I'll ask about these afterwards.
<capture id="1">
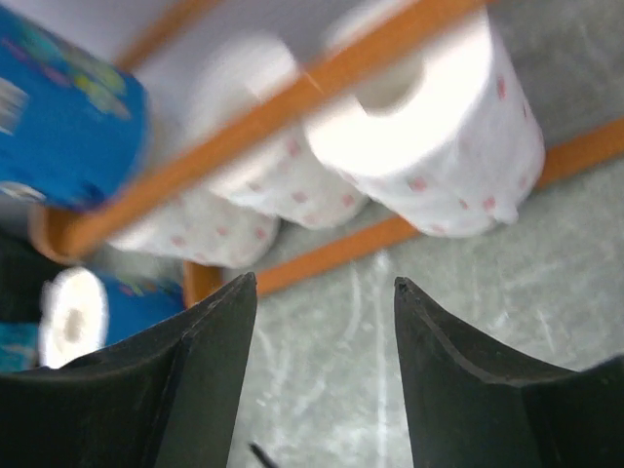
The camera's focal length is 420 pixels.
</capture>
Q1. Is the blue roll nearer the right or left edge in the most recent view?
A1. left

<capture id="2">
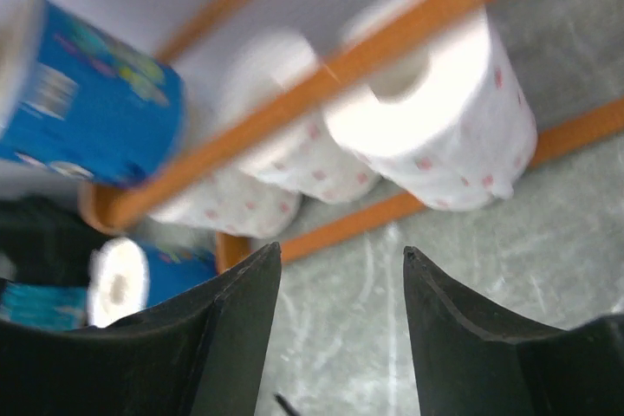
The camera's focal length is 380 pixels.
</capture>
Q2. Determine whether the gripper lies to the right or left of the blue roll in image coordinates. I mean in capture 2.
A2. right

